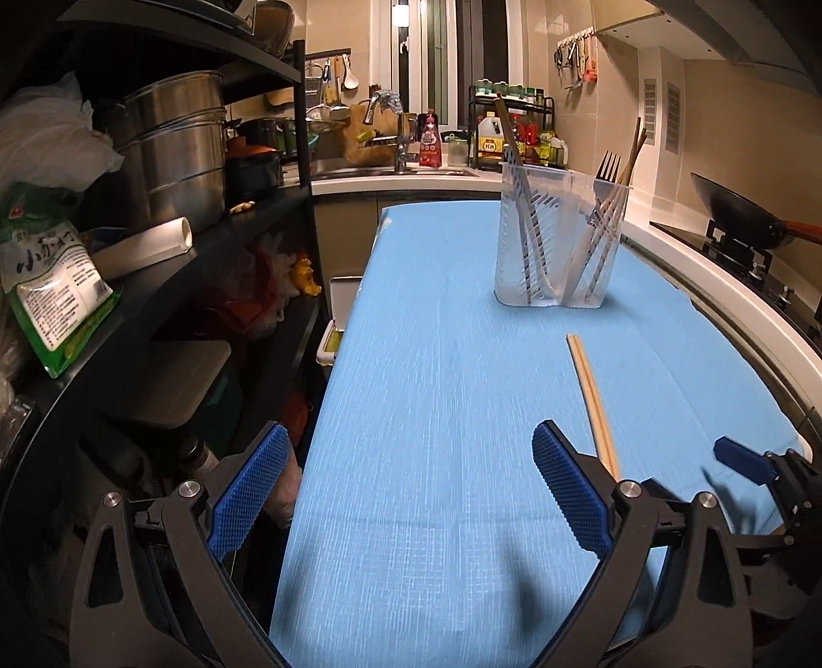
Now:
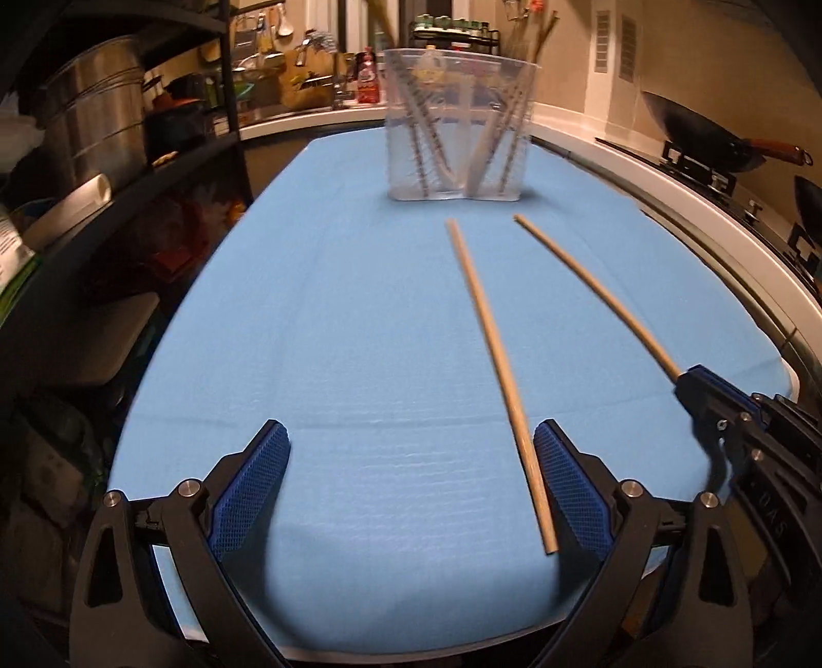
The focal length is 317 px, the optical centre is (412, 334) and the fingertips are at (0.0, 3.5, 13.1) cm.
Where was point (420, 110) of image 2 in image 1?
[531, 221]
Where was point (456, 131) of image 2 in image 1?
[556, 241]
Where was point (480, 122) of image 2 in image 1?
[579, 236]
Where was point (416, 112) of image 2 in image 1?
[531, 226]
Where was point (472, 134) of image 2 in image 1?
[568, 245]
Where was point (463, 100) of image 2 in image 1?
[564, 214]
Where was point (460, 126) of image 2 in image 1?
[559, 236]
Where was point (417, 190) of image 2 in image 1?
[524, 297]
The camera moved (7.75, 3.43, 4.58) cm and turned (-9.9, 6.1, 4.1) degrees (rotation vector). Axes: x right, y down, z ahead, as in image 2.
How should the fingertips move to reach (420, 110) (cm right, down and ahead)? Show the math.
Match in image 1: (531, 221)
Lens distortion: too large to triangulate
Estimated depth: about 23.4 cm
Right of the camera: about 0.8 cm
Down from the camera: about -20.2 cm
Offset = (right, down, depth) - fingertips = (0.8, -20.2, 23.4) - (0.0, 3.5, 13.1) = (0.8, -23.7, 10.3) cm
Between the fingers? no
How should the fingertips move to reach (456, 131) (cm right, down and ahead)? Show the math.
Match in image 1: (556, 241)
Lens distortion: too large to triangulate
Estimated depth: about 25.1 cm
Right of the camera: about 4.2 cm
Down from the camera: about -19.0 cm
Offset = (right, down, depth) - fingertips = (4.2, -19.0, 25.1) - (0.0, 3.5, 13.1) = (4.2, -22.5, 12.0) cm
Between the fingers? no
